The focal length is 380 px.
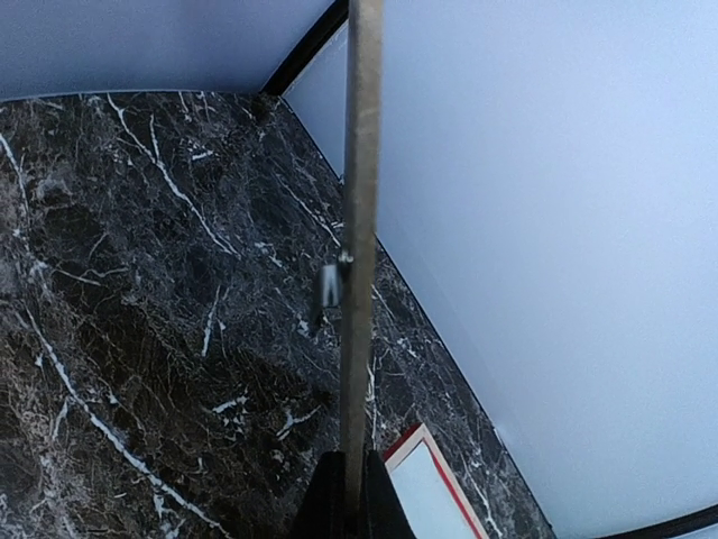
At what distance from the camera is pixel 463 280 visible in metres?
0.623

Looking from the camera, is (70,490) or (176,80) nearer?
(70,490)

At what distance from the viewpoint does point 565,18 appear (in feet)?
1.358

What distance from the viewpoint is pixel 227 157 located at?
1.647 feet

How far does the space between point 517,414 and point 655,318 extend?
0.992ft

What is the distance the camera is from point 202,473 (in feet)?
0.953

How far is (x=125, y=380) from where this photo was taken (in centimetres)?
28.5

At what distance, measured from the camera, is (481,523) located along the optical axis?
486 mm

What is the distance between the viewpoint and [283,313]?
1.456ft

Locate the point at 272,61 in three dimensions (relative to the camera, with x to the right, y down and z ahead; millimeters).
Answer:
(-141, -385, 629)

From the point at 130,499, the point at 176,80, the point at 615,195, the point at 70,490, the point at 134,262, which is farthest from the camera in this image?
the point at 176,80

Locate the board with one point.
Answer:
(361,168)

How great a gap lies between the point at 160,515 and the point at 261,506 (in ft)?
0.323

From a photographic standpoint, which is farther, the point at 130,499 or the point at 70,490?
the point at 130,499

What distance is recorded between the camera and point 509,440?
25.52 inches

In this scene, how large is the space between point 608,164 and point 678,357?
328mm

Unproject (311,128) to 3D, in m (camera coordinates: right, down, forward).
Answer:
(-0.072, -0.272, 0.703)

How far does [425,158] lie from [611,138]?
0.299m
